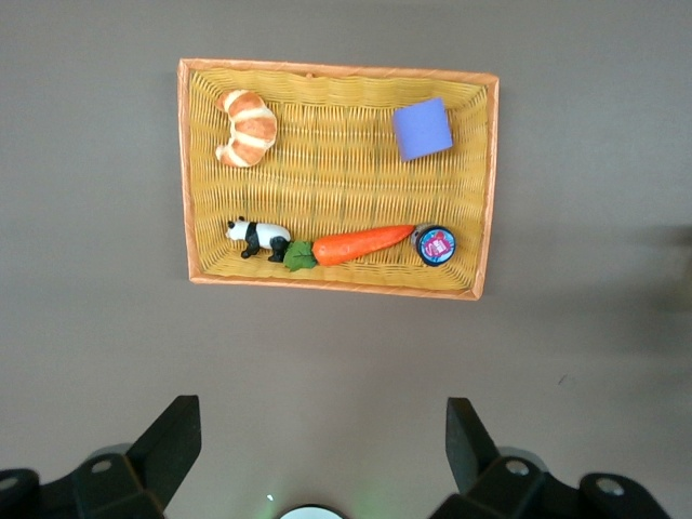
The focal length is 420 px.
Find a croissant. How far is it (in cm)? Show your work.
Pixel: (253, 121)
Edges: (246, 91), (246, 167)
Size in the image = 167 − 91 = 76 px
Actual size ≈ 9.5 cm
Depth = focal length × actual size / size in the image = 420 × 9.5 / 76 = 52.5 cm
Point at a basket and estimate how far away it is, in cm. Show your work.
Pixel: (332, 177)
Edges: (182, 170), (493, 187)
Size in the image = √((493 − 182)² + (187 − 170)²) = 311 px
Actual size ≈ 39.6 cm
Depth = focal length × actual size / size in the image = 420 × 39.6 / 311 = 53.5 cm
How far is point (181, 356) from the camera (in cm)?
65.3
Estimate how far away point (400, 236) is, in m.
0.58
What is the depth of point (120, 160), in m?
0.60
